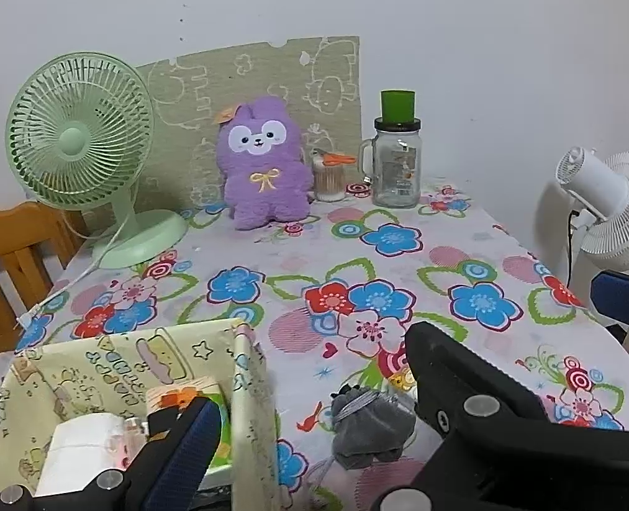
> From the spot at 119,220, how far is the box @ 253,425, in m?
0.503
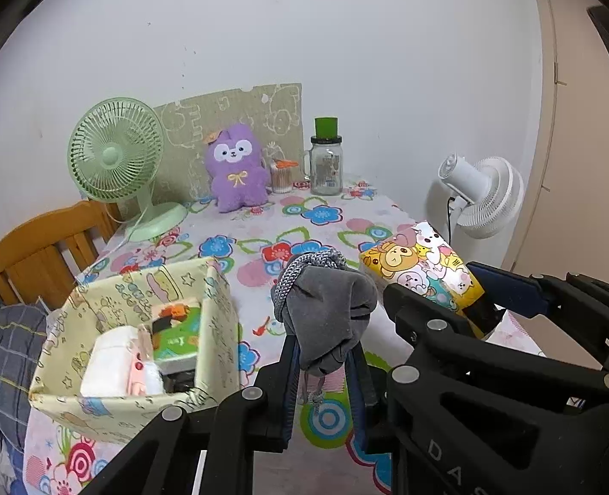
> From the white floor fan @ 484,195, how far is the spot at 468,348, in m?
0.809
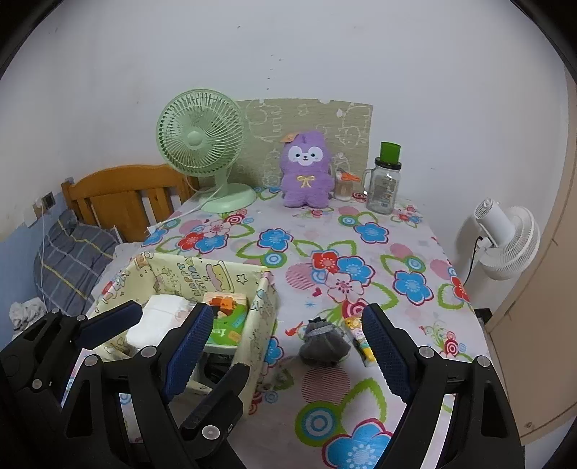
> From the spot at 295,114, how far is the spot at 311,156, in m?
0.153
